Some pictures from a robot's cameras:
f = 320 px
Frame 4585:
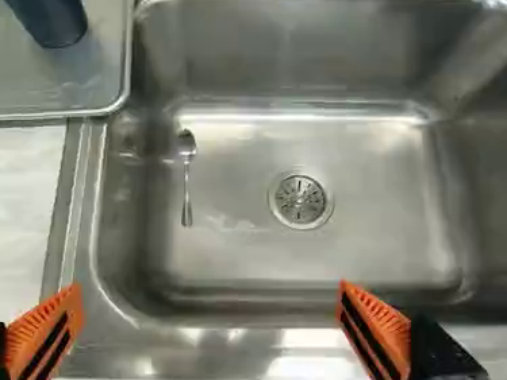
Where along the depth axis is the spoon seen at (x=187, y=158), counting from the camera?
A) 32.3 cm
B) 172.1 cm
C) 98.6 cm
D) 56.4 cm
D
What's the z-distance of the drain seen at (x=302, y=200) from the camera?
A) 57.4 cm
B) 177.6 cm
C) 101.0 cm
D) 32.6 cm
A
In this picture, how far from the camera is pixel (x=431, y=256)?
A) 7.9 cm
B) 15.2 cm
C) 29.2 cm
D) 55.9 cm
D
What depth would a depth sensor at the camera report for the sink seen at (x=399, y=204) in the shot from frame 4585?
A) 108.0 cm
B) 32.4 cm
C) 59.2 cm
C
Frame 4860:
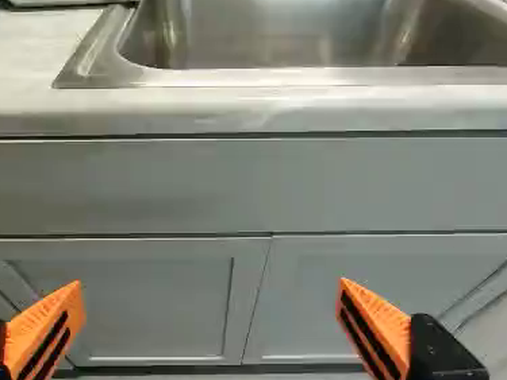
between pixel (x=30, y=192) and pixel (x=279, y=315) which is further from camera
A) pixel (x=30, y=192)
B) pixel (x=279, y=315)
B
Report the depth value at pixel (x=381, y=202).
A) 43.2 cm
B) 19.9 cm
A
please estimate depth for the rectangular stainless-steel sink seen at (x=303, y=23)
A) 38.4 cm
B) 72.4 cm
B
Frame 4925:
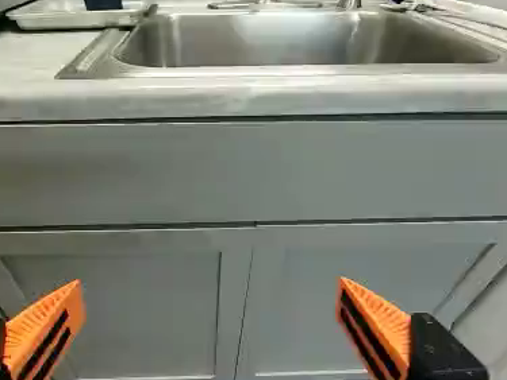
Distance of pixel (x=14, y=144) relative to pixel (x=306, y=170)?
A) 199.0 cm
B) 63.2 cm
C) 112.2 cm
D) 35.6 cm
D
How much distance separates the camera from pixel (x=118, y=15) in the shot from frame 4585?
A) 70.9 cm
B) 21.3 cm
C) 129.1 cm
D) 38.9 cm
D
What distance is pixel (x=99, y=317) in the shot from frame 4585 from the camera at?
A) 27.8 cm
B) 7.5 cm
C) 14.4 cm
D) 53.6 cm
A
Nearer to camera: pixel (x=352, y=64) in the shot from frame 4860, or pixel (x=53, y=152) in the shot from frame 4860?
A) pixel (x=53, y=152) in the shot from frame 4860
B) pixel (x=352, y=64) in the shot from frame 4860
A
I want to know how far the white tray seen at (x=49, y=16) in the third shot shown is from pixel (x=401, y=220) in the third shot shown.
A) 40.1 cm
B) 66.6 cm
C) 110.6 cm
B
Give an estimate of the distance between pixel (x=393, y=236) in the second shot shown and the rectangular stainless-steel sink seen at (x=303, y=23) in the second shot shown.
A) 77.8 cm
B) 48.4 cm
B
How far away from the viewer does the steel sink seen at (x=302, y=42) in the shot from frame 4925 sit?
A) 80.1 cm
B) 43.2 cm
A
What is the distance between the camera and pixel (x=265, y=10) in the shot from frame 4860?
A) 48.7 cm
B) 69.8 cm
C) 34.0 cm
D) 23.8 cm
B
